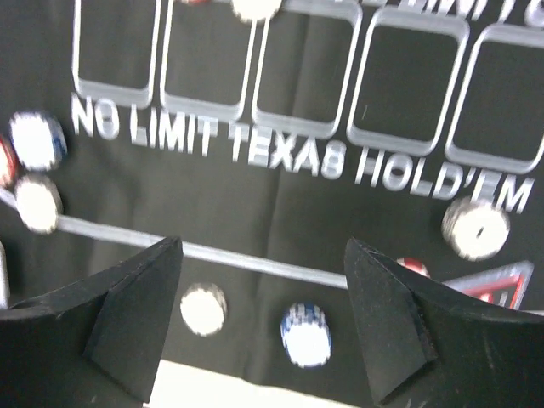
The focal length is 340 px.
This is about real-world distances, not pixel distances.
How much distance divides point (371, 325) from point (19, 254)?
1.194ft

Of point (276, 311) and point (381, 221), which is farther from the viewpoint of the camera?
point (276, 311)

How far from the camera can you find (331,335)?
0.312 m

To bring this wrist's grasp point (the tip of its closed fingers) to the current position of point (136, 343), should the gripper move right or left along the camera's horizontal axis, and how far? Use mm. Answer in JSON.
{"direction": "left", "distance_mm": 36}

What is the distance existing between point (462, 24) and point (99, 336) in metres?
0.294

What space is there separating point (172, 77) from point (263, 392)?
12.22 inches

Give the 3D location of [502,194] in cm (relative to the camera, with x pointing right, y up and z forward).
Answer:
(18.6, 0.7, 26.5)

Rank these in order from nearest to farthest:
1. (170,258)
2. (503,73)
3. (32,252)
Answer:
(170,258)
(503,73)
(32,252)

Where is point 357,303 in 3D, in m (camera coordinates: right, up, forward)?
(0.034, -0.039, 0.128)

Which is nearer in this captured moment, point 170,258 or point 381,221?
point 170,258

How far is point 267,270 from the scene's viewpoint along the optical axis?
0.305 m

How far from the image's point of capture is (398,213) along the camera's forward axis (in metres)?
0.279

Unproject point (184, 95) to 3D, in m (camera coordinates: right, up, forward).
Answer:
(-0.072, 0.090, 0.279)

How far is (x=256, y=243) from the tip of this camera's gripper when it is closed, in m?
0.153

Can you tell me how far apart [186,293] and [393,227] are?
199 millimetres

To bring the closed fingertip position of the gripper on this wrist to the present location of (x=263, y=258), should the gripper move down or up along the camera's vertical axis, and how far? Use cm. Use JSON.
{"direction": "down", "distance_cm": 3.2}

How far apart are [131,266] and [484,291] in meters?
0.287

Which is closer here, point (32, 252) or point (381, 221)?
point (381, 221)

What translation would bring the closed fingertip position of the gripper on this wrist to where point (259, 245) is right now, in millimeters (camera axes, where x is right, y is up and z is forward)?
(-6, -19, 151)

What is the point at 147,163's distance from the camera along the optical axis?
296 mm

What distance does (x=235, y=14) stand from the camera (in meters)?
0.260

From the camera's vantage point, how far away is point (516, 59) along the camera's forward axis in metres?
0.243

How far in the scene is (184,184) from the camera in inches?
11.66

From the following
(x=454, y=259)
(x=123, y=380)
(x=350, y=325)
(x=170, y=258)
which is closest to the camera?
(x=123, y=380)

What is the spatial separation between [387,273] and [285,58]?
212mm

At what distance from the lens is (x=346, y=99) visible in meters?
0.264

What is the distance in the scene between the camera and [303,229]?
292 millimetres
